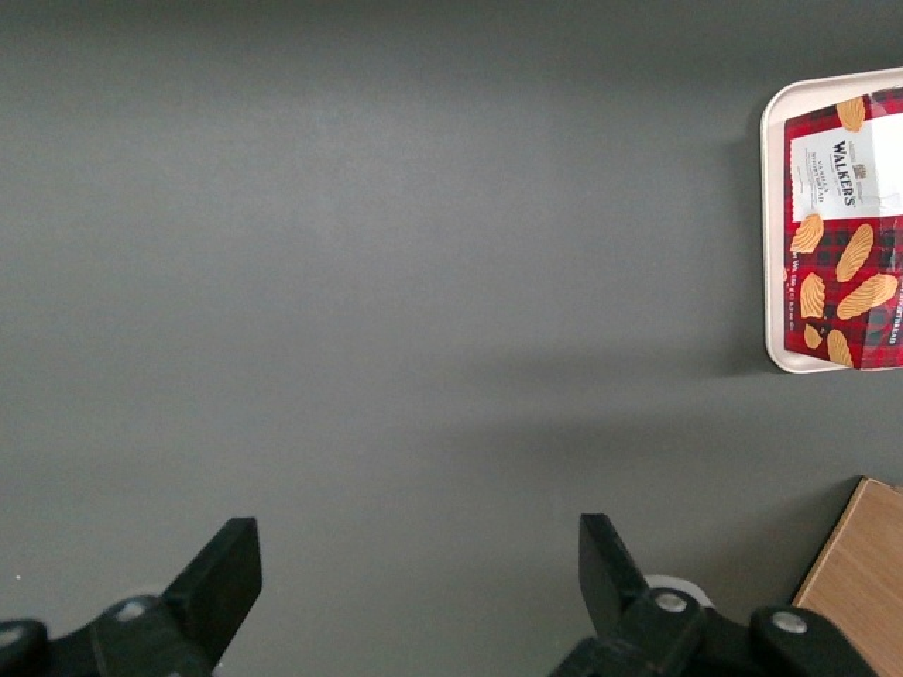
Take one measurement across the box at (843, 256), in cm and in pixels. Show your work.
True size ≈ 20.6 cm
Opposite edges: (843, 102), (843, 364)
Apparent size = 364 − 102 = 262 px
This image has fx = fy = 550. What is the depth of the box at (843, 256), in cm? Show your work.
Depth = focal length × true size / apparent size = 550 × 20.6 / 262 = 43.2 cm
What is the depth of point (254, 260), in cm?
51.8
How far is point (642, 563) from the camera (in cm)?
57.3
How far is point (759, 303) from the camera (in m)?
0.521
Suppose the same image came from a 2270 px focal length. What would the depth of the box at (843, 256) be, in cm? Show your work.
Depth = focal length × true size / apparent size = 2270 × 20.6 / 262 = 178.5 cm
